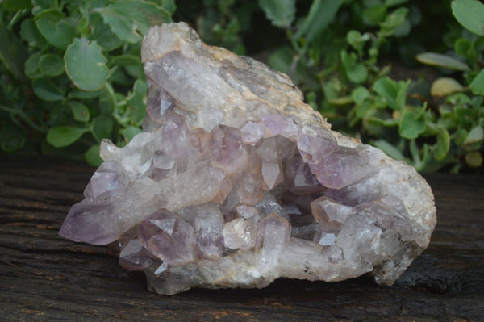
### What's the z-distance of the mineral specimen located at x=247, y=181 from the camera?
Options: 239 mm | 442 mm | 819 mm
442 mm

